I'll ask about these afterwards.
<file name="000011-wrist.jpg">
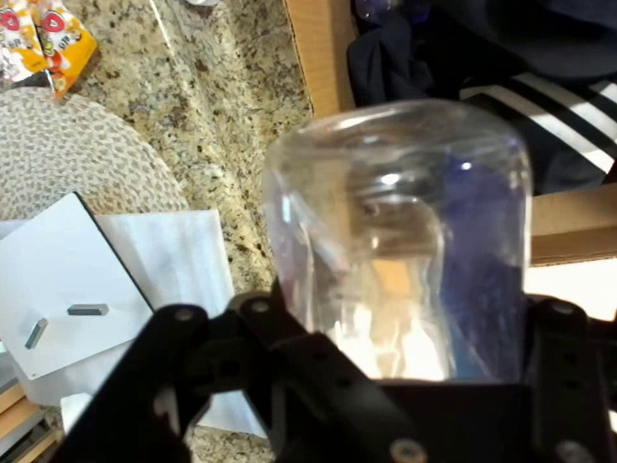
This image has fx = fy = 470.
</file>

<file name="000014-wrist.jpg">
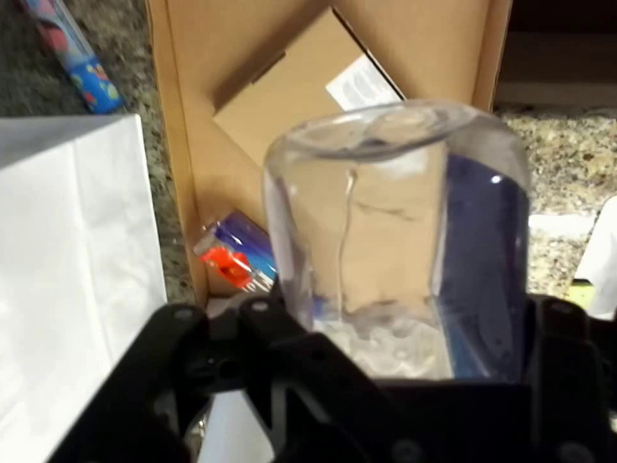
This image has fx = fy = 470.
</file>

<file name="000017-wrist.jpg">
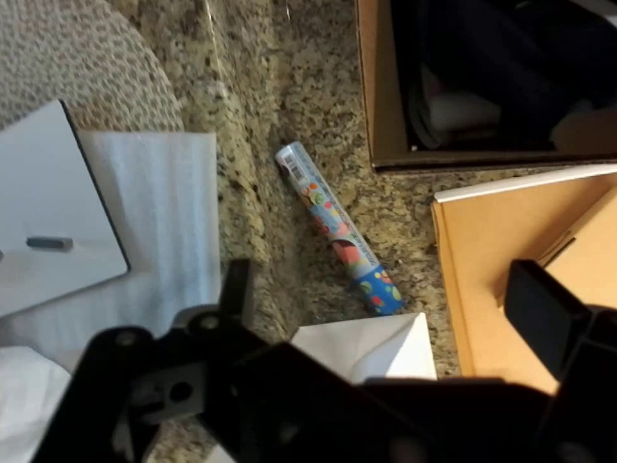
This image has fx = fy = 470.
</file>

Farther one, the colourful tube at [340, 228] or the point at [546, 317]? the colourful tube at [340, 228]
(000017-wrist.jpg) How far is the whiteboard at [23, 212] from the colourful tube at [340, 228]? approximately 38 cm
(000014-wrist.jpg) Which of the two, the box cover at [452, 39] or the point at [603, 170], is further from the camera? the point at [603, 170]
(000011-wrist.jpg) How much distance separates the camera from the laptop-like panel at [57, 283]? approximately 64 cm
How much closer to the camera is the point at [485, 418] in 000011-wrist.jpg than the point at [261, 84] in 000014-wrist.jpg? 39 cm
